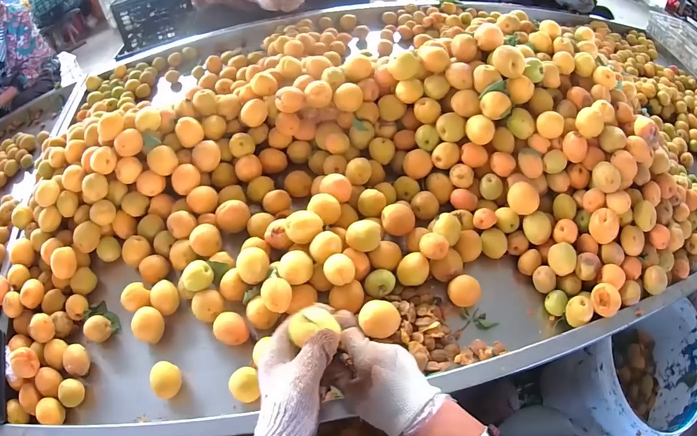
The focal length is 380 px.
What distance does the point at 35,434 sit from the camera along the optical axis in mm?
349

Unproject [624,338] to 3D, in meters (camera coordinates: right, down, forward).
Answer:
(0.678, 0.259, 0.709)

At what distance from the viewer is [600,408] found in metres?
0.50

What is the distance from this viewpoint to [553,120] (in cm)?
54.0

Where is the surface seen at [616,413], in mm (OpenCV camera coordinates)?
(467, 304, 462)

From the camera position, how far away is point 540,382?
846 millimetres

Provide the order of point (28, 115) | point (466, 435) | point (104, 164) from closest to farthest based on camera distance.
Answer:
point (466, 435), point (104, 164), point (28, 115)

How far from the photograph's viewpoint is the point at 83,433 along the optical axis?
362mm

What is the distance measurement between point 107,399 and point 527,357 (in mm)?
601

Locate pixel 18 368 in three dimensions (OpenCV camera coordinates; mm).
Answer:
(-507, 217, 386)

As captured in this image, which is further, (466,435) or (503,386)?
(503,386)

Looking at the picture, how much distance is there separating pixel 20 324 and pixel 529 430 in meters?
0.81

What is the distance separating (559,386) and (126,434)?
0.85 metres

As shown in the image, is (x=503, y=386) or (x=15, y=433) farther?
(x=503, y=386)

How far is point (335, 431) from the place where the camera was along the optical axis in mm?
659

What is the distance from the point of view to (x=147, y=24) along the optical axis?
5.169 feet

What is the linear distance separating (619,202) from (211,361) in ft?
2.19

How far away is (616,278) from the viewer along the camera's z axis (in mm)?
461

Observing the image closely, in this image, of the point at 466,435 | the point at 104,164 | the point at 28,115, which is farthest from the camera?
the point at 28,115

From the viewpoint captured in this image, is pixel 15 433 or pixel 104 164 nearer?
pixel 15 433

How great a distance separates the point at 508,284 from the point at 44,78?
179.4 centimetres

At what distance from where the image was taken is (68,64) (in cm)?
167.1

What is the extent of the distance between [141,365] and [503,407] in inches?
30.14
